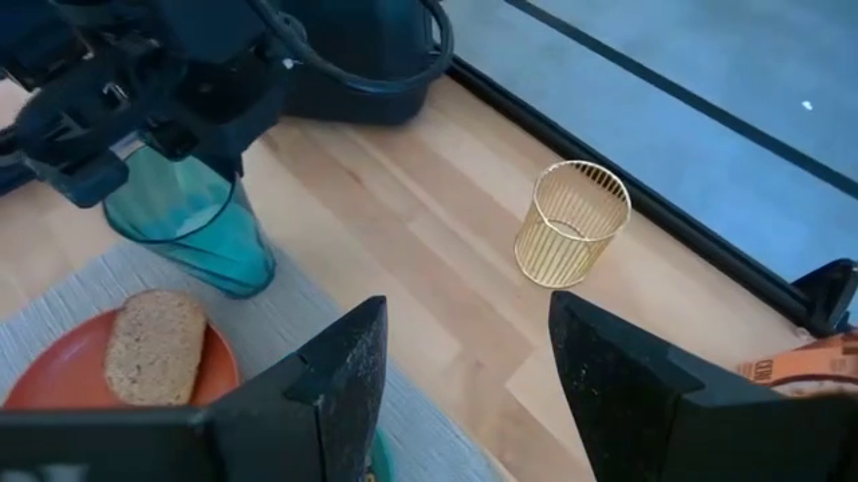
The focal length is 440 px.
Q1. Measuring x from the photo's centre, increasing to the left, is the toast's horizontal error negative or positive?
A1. positive

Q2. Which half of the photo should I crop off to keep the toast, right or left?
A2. right

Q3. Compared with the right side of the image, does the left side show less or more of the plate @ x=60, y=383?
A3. more

